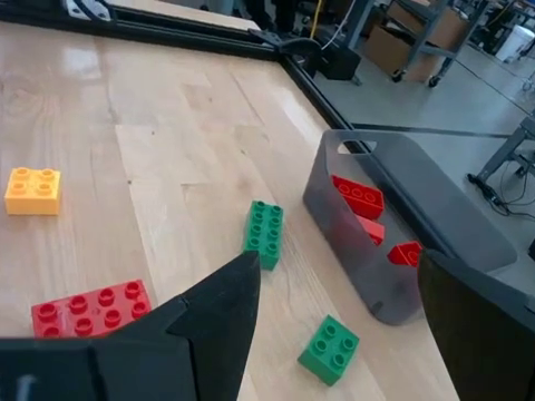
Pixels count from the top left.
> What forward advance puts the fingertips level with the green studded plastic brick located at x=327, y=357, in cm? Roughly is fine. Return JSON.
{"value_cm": 11}
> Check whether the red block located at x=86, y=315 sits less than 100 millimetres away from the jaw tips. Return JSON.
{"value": false}
